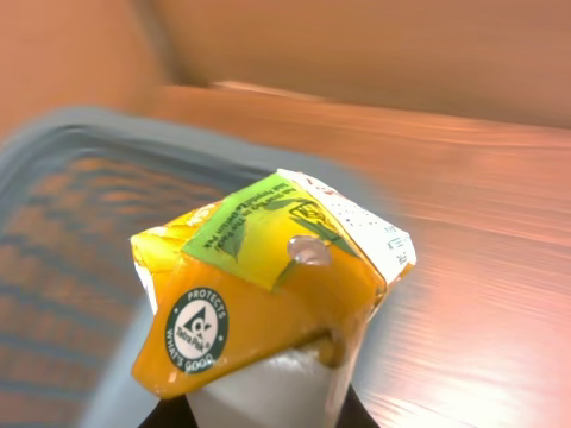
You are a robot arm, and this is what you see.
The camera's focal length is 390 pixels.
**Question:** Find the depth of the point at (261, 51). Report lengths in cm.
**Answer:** 58.7 centimetres

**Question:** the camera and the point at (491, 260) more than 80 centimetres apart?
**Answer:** no

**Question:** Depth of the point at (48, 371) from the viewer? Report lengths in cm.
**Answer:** 37.4 centimetres

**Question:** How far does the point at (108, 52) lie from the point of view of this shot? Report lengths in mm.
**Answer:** 600 millimetres

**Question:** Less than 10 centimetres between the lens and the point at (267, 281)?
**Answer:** yes

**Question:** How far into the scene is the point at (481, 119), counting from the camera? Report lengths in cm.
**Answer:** 55.7 centimetres

